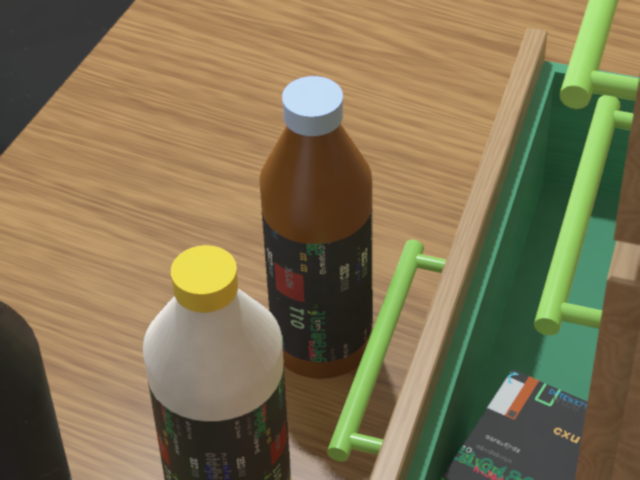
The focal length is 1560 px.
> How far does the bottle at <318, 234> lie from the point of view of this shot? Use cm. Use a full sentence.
In this image, the depth of the bottle at <318, 234> is roughly 80.3 cm.
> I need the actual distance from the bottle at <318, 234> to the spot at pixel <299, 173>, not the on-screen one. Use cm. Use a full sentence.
From the bottle at <318, 234> to the spot at pixel <299, 173> it is 3.6 cm.
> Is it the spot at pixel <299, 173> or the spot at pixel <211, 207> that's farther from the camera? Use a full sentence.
Between the spot at pixel <299, 173> and the spot at pixel <211, 207>, the more distant from the lens is the spot at pixel <211, 207>.
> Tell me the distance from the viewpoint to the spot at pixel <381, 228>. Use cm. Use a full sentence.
The distance from the camera to the spot at pixel <381, 228> is 96.9 cm.
